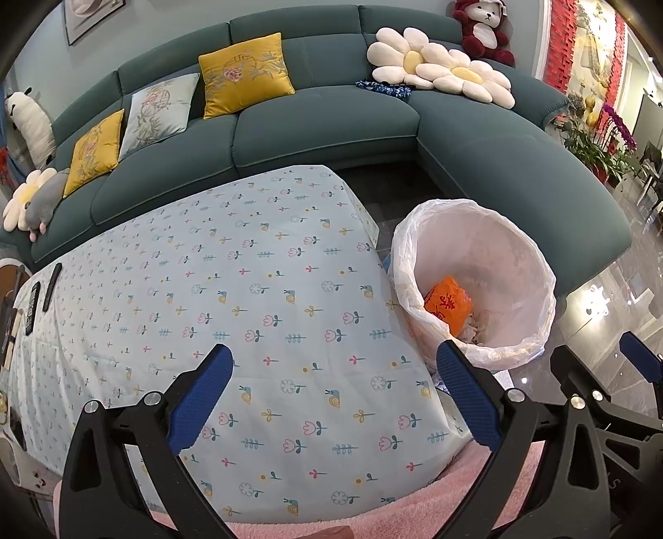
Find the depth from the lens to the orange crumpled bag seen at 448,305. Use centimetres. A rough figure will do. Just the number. 40
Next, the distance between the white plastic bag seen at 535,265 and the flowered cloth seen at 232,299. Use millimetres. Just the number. 454
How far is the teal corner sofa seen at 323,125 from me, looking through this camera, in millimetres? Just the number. 782
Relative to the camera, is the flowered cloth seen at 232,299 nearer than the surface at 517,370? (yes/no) Yes
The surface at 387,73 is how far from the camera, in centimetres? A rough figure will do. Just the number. 98
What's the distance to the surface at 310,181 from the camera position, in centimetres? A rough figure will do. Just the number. 47
